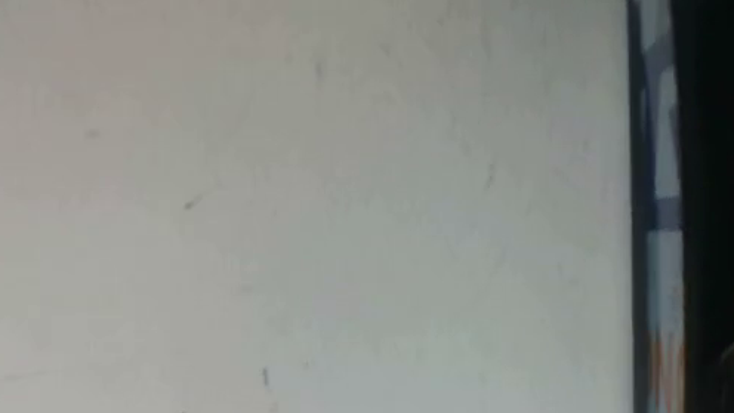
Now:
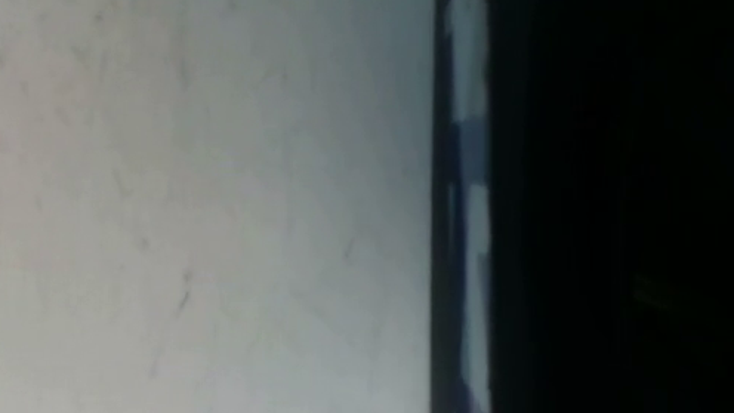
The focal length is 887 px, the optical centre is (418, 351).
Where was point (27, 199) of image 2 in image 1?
[396, 126]
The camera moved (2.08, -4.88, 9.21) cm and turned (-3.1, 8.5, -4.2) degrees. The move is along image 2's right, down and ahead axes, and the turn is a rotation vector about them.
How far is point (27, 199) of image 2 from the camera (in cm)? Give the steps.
In image 1: (396, 126)
Lens distortion: small
Corrected for the turn = (396, 126) rotated by (3.1, -8.5, 4.2) degrees = (281, 65)
Shift in x = 281 - 27 = 254 px
Pixels from centre = 281 - 418 = -137 px
Depth = (focal length × move right - pixels from centre × move ahead) / shift = (887 × 2.08 - (-137) × 9.21) / 254 = (1844.96 - (-1261.77)) / 254 = 3106.73 / 254 = 12.2 cm
